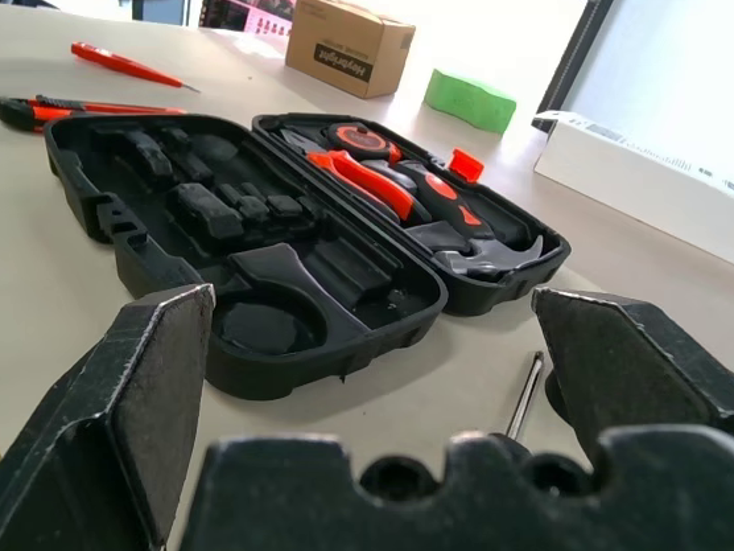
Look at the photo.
Query: How big is the depth gap between pixel <318, 402> and pixel <181, 406>, in inches? Answer in a sentence.
Result: My estimate is 5.7 in.
Query: Estimate how far pixel <320, 317> lies from pixel <27, 438> in the physical scene. Give it in inches. Tell me briefly.
Result: Around 7.5 in.
Query: Where along the depth axis is pixel <27, 438>, counting from the camera, in inches? Tell me briefly.
Result: 2.1 in from the camera.
